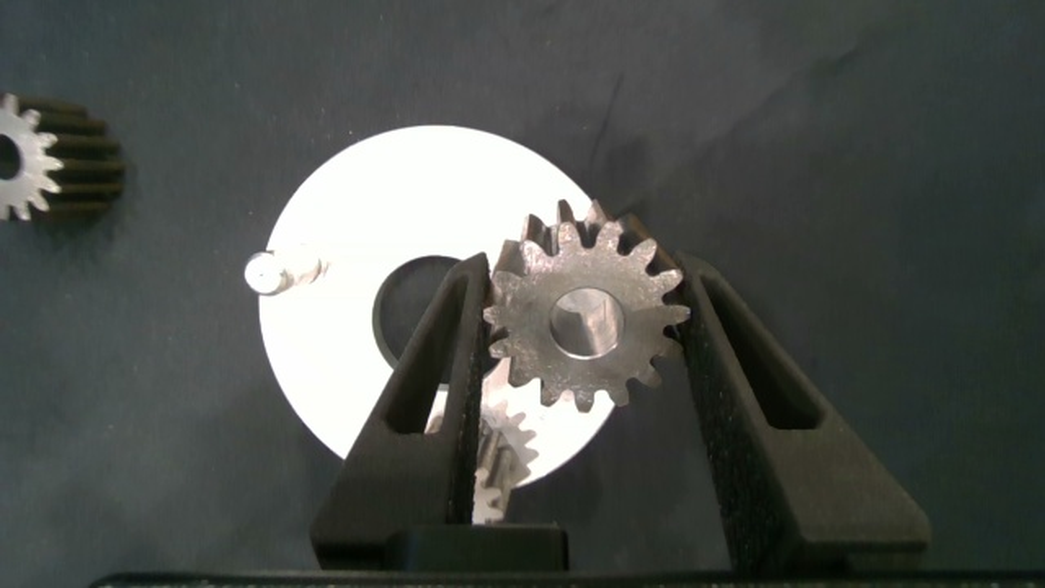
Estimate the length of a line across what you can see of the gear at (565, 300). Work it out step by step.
Real size ~ 3.6 cm
Opposite edges: (500, 258), (651, 357)
Apparent size = sqrt((651 - 500)**2 + (357 - 258)**2) = 181 px
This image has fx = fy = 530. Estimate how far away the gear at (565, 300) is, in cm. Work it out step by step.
Distance from the camera = focal length * real size / apparent size = 530 * 3.6 / 181 = 10.5 cm
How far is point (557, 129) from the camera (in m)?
0.178
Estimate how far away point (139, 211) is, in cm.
20.0
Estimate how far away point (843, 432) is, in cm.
7.5
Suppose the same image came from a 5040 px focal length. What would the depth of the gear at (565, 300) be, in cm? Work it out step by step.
Distance from the camera = focal length * real size / apparent size = 5040 * 3.6 / 181 = 100.2 cm
